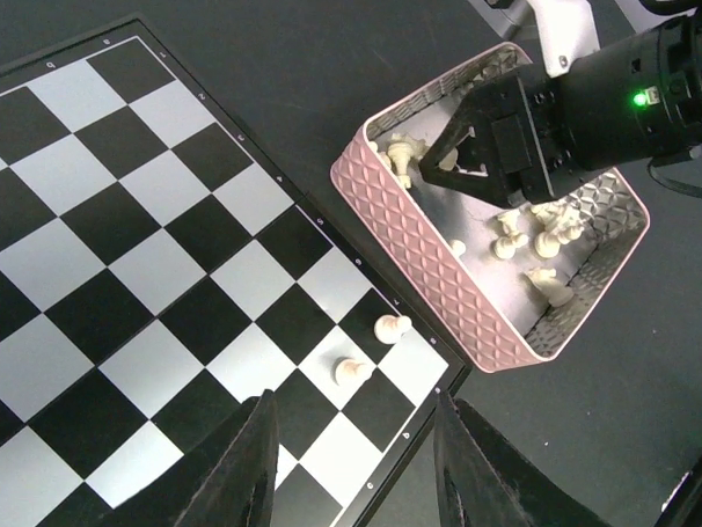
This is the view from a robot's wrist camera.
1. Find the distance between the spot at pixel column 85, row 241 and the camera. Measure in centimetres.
20.8 centimetres.
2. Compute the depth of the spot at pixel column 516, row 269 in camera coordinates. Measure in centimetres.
32.2 centimetres.
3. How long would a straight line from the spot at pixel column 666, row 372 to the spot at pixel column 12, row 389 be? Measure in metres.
0.425 metres.
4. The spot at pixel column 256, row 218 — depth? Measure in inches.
9.6 inches.
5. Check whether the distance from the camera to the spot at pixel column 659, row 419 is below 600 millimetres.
Yes.
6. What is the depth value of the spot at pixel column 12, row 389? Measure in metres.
0.181 metres.
